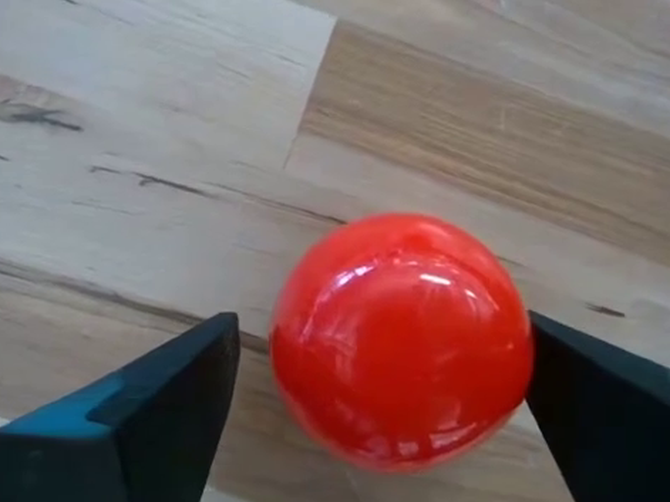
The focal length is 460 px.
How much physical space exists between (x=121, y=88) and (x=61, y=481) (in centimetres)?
10.6

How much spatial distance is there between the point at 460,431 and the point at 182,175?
0.306 ft

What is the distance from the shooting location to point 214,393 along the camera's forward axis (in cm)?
8.9

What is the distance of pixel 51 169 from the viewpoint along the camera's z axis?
0.411 feet

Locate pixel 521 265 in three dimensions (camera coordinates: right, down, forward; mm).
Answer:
(51, 4, 125)

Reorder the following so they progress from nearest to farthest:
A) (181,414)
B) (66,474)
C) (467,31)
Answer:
(66,474), (181,414), (467,31)

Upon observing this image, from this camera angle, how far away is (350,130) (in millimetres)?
125

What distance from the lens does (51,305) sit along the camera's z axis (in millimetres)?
126

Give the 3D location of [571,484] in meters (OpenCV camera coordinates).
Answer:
(0.044, 0.043, 0.084)

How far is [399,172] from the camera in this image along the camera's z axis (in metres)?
0.125

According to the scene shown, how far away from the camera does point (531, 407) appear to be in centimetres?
9.8

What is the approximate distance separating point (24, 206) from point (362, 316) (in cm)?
10.1

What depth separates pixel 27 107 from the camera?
4.91 inches

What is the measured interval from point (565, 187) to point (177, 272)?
108 millimetres

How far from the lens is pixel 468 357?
86mm

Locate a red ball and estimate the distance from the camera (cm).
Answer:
[400,336], 8.6 cm

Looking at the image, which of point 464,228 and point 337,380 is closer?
point 337,380

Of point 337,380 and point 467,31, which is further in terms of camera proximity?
point 467,31
